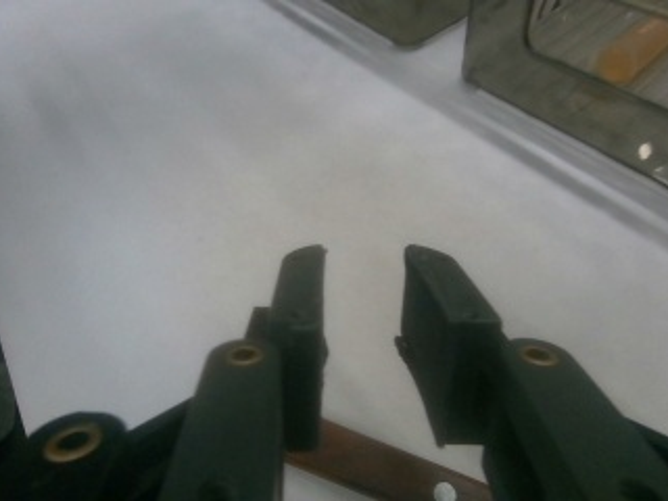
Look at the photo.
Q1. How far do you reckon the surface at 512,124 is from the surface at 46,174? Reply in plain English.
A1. ~23.6 centimetres

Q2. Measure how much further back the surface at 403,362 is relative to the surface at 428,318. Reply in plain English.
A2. Roughly 6.8 centimetres.

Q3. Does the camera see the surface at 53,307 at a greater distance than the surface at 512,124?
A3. No.

